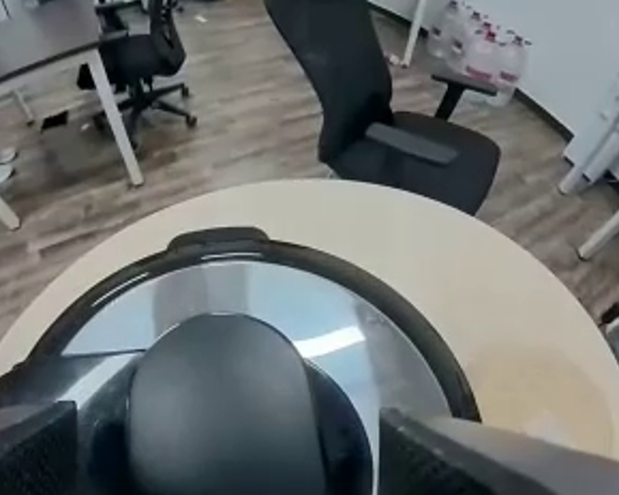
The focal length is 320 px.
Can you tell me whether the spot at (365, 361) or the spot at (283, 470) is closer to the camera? spot at (283, 470)
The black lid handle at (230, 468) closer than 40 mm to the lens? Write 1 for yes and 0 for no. 0
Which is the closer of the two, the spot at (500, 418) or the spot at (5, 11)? spot at (500, 418)
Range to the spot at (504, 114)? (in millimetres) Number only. 2337
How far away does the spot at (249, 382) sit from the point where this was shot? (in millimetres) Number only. 80
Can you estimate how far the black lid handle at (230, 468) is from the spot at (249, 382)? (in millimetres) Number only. 22
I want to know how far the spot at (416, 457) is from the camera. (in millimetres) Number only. 73
